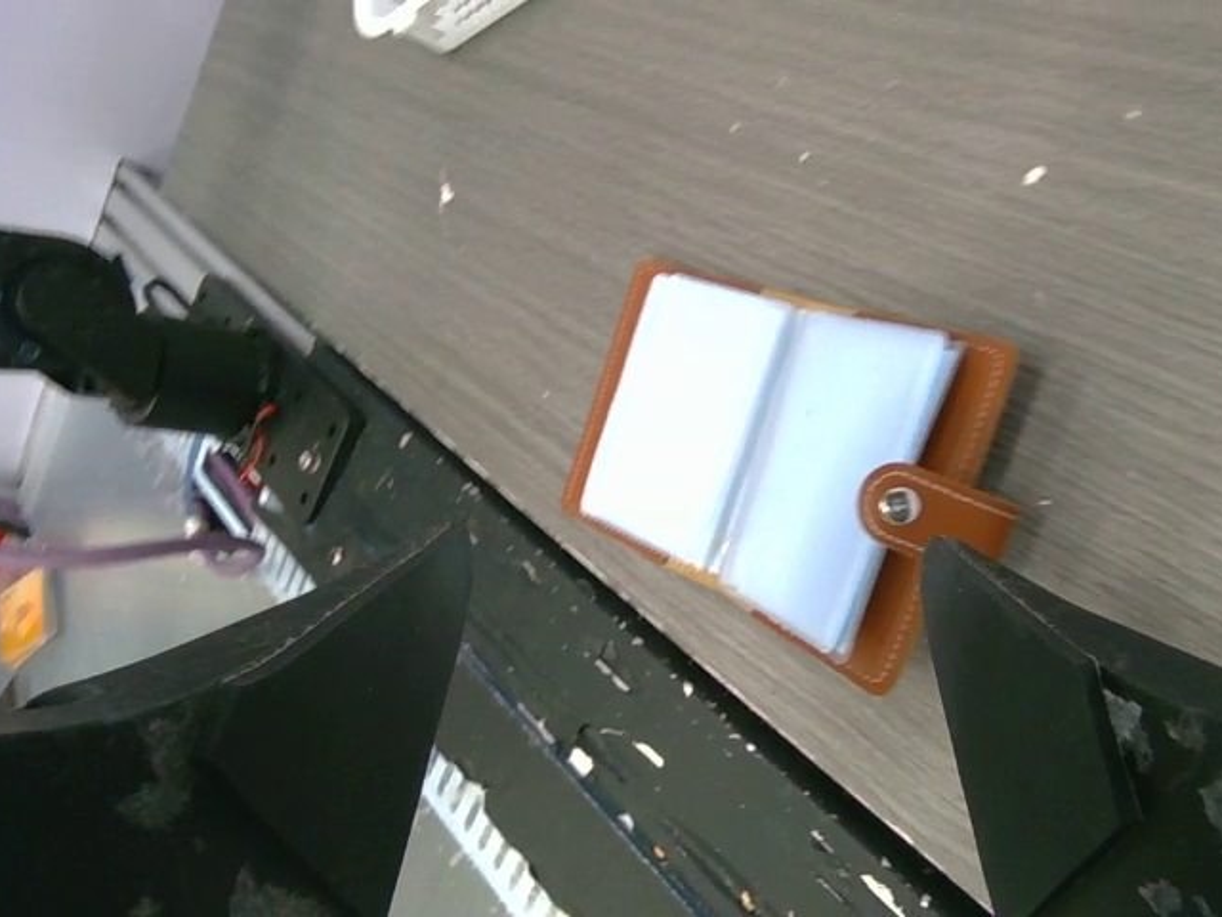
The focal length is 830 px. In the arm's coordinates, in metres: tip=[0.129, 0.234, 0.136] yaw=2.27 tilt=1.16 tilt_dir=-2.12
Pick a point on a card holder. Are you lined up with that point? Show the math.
Card holder: pixel (921, 501)
Spot straight below the gripper: (892, 572)
Gap right in the picture: about 0.015 m
Gap up in the picture: about 0.016 m
Picture right, in the arm's axes = (cos(yaw), sin(yaw)) = (cos(2.27), sin(2.27)) = (-0.644, 0.765)
Picture up, in the arm's axes = (-sin(yaw), cos(yaw)) = (-0.765, -0.644)
Move = gap right * picture right + gap up * picture up = 0.015 * (-0.644, 0.765) + 0.016 * (-0.765, -0.644) = (-0.022, 0.001) m
Target = tip + move = (0.129, 0.234) + (-0.022, 0.001) = (0.107, 0.235) m
Distance to move = sqrt((-0.022)^2 + 0.001^2) = 0.022 m
Lined up (within 0.02 m)? 0.022 >= 0.02, so no
